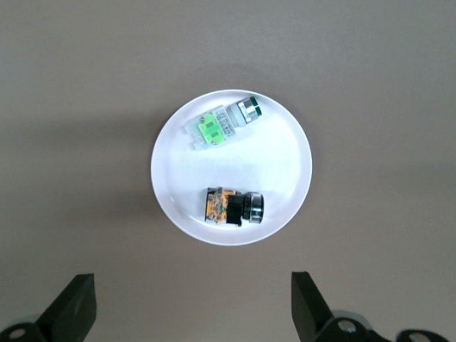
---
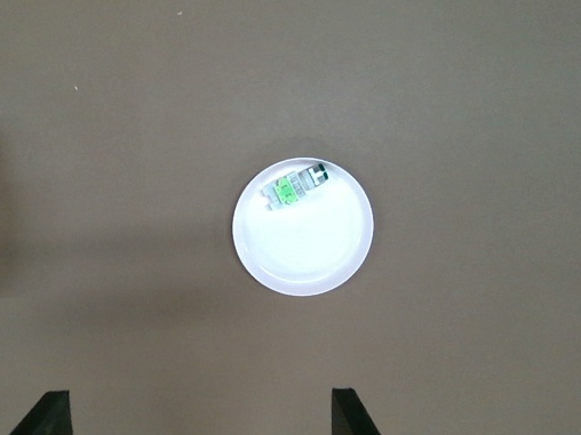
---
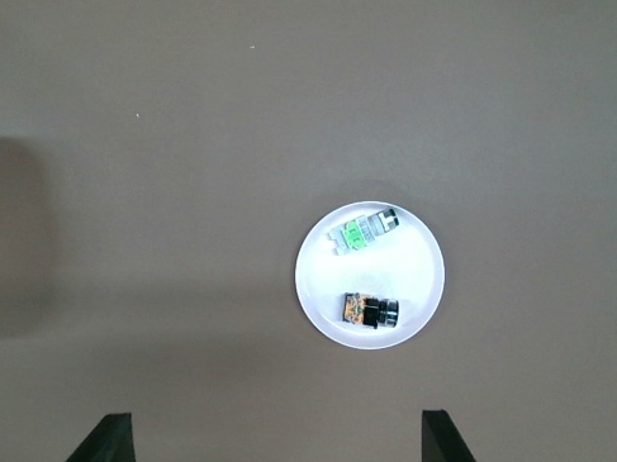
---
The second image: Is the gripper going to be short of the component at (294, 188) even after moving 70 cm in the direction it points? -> Nope.
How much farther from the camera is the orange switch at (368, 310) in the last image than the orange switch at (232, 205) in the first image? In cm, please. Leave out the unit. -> 22.0
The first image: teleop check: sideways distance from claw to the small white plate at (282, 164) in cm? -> right by 9.4
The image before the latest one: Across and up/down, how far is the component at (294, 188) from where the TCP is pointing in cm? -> right by 9.7, then up by 7.4
